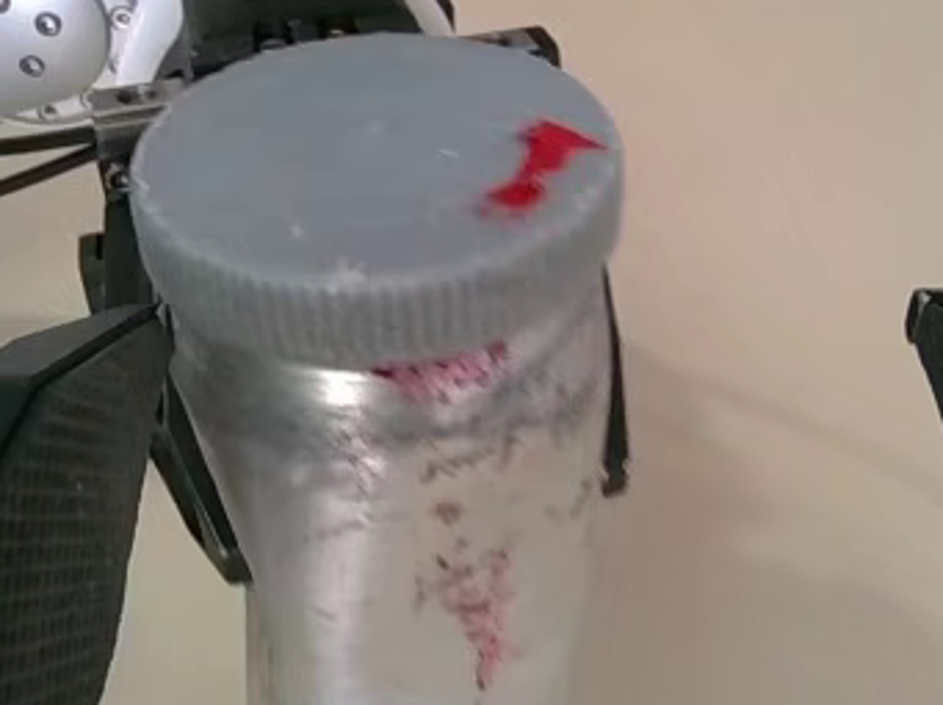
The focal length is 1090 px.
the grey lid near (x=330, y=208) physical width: 4.5 centimeters
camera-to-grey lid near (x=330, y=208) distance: 9.7 centimeters
